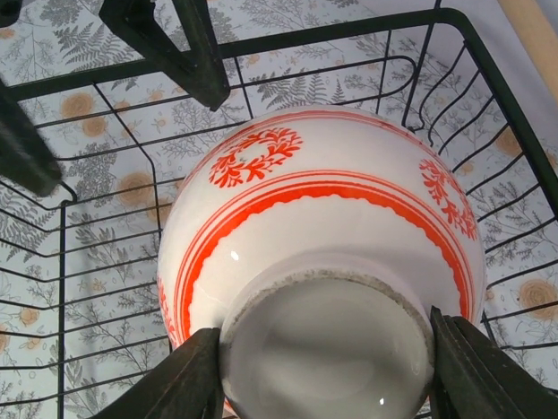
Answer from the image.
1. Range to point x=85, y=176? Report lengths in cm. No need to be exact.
46 cm
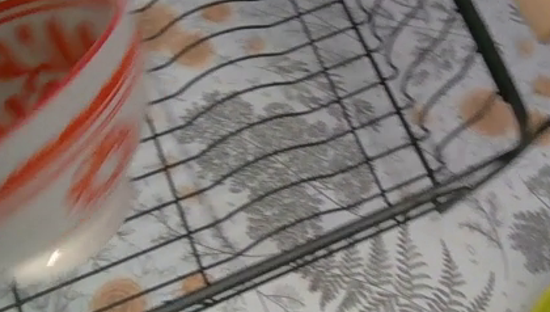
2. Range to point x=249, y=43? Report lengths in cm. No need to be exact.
47 cm
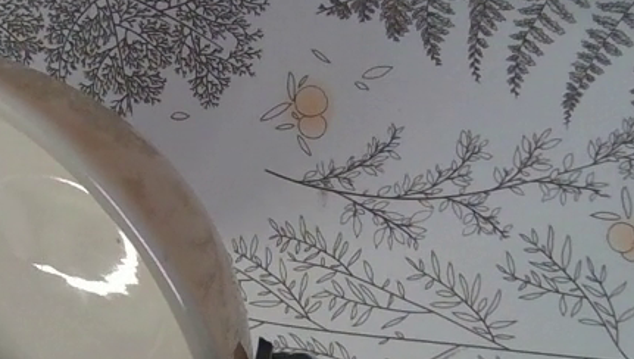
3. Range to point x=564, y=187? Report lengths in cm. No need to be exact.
21 cm
